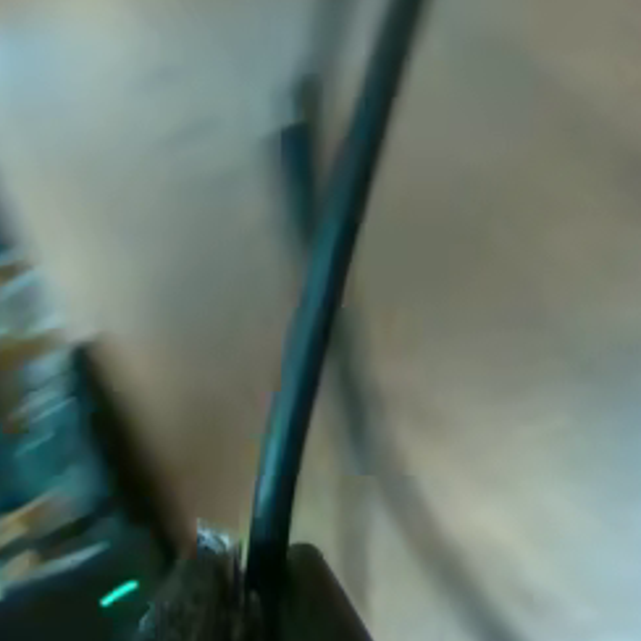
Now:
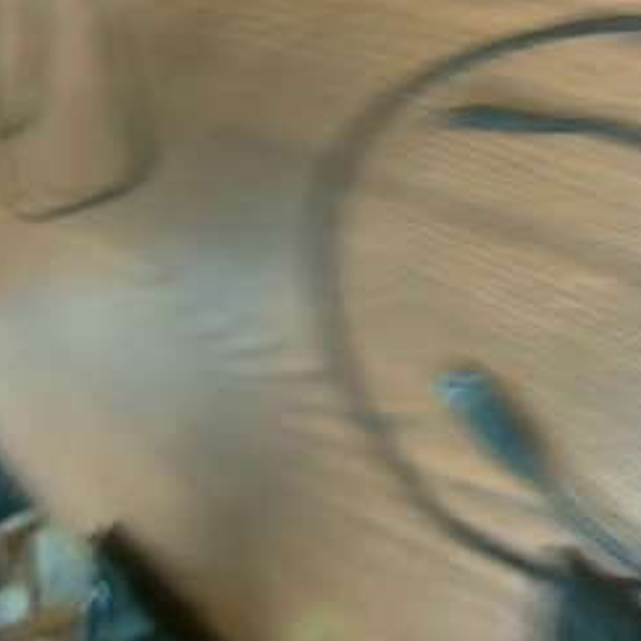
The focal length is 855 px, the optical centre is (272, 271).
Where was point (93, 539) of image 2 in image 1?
[74, 344]
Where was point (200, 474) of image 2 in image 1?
[178, 331]
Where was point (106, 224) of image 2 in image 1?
out of view
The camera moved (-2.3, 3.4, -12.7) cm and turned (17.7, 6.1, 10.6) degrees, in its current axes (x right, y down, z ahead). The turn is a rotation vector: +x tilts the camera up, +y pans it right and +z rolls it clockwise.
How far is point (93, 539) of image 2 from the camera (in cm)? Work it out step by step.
Same point in image 1: (74, 344)
Lens distortion: small
With the camera's turn undone = (74, 344) rotated by (-17.7, -6.1, -10.6) degrees = (-2, 683)
Parallax in y = 683 - 539 = 144 px
Pixels from centre = 683 - 271 = 412 px
Depth = (focal length * move down - pixels from centre * move ahead) / parallax = (855 * 3.4 - 412 * (-12.7)) / 144 = (2907 - (-5232.4)) / 144 = 8139.4 / 144 = 56.5 cm
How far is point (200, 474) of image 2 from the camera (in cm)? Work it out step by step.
Same point in image 1: (178, 331)
Lens distortion: small
With the camera's turn undone = (178, 331) rotated by (-17.7, -6.1, -10.6) degrees = (113, 641)
Parallax in y = 641 - 474 = 167 px
Pixels from centre = 641 - 271 = 370 px
Depth = (focal length * move down - pixels from centre * move ahead) / parallax = (855 * 3.4 - 370 * (-12.7)) / 167 = (2907 - (-4699)) / 167 = 7606 / 167 = 45.5 cm
